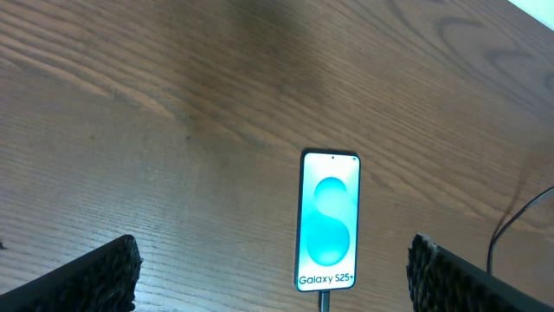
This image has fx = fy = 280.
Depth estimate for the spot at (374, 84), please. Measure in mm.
358 millimetres

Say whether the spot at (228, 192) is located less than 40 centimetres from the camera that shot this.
yes

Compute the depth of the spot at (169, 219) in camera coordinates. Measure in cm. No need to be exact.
28 centimetres

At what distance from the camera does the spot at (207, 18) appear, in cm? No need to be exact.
30 centimetres

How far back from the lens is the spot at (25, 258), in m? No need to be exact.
0.24 metres

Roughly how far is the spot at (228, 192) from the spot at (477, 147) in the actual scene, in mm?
367 millimetres

